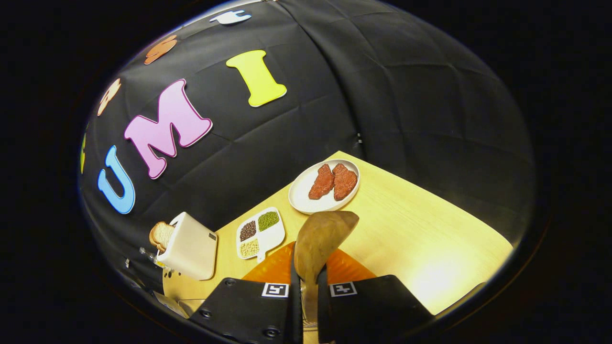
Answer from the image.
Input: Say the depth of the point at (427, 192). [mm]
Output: 246 mm
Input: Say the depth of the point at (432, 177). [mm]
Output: 595 mm
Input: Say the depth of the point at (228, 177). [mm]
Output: 539 mm
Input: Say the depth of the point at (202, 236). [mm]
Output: 366 mm
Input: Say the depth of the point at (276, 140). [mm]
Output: 591 mm
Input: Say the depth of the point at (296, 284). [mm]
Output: 71 mm
